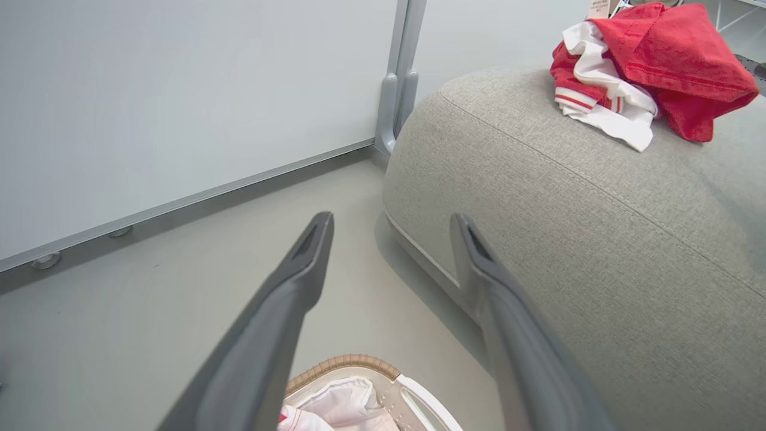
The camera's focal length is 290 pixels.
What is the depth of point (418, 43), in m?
0.647
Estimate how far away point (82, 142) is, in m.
0.357
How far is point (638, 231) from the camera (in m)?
0.253
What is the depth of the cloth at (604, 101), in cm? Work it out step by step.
Physical size ≈ 14.9 cm
Endpoints: (560, 44), (642, 150)
Size in the image = √((642 − 560)² + (150 − 44)²) = 134 px
Depth = focal length × physical size ÷ size in the image = 290 × 14.9 ÷ 134 = 32.2 cm
